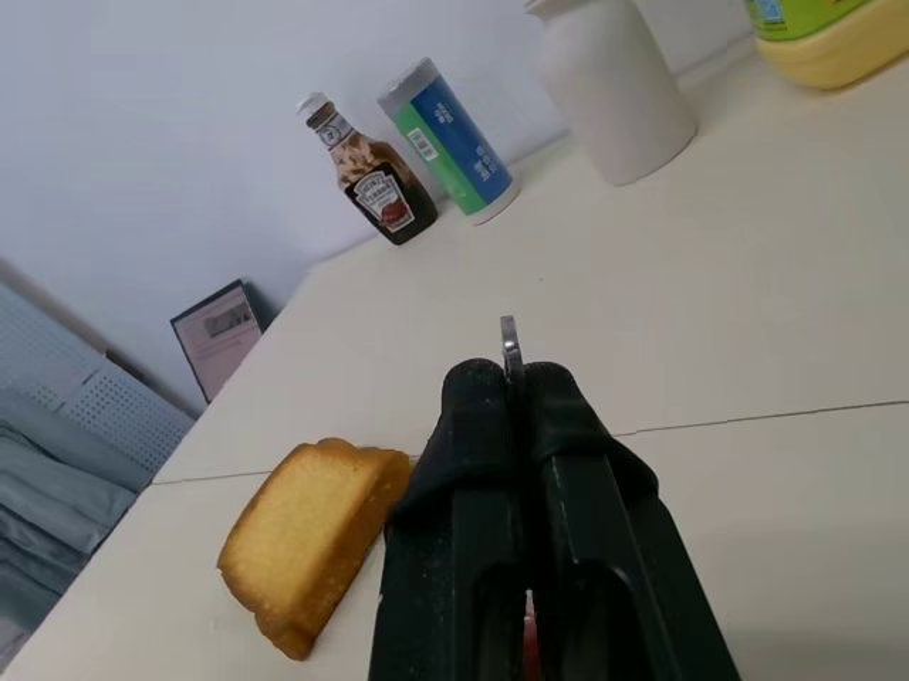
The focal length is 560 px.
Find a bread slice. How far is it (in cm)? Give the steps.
Position in the image: (298, 545)
Edges: (256, 615), (355, 449)
Size in the image = √((355 - 256)² + (615 - 449)²) = 193 px
Real size ≈ 10.1 cm
Depth = focal length × real size / size in the image = 560 × 10.1 / 193 = 29.3 cm
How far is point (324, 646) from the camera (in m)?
0.269
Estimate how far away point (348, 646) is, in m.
0.259
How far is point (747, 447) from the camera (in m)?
0.202
